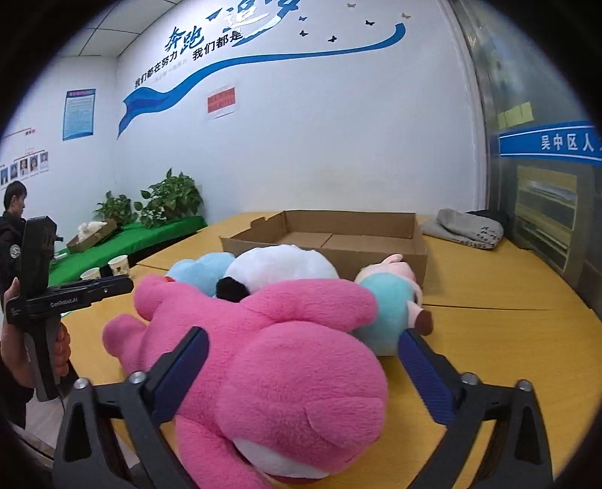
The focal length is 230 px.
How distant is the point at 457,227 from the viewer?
2.174 ft

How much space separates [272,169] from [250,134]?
0.861 feet

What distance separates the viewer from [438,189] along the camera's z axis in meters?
0.946

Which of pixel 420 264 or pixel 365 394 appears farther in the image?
pixel 420 264

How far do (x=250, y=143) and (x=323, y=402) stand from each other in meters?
1.343

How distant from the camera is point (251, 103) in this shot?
1.087 meters

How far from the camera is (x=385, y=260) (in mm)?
364

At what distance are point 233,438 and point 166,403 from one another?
0.098m

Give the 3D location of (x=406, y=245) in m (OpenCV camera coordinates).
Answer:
(0.304, -0.041, 0.629)

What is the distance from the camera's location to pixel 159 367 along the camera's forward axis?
7.1 centimetres

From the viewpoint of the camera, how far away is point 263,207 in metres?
1.320

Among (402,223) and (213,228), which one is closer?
(402,223)

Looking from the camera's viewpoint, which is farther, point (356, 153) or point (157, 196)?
point (157, 196)

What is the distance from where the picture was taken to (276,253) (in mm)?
287

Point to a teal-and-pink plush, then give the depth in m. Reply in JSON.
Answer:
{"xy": [391, 301], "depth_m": 0.241}

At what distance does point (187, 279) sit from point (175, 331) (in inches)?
6.26

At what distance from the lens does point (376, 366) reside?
0.498 feet

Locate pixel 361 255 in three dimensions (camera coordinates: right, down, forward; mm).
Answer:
(105, -6, 408)
